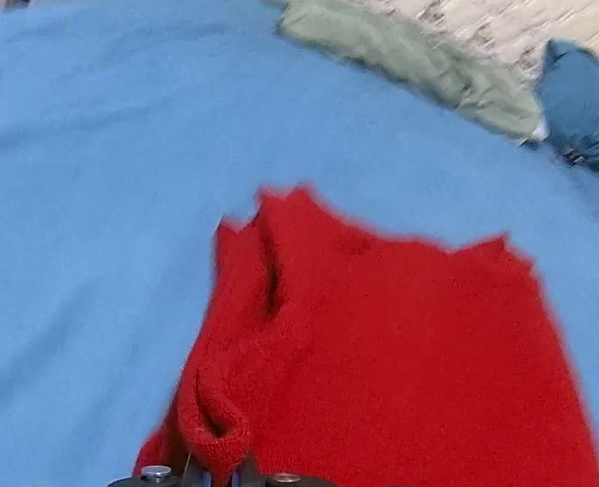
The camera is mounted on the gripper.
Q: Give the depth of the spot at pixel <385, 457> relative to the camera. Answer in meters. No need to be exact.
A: Roughly 0.19 m.
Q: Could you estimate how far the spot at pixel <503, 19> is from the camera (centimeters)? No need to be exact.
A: Estimated at 134 cm.
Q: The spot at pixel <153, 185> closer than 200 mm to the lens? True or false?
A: false
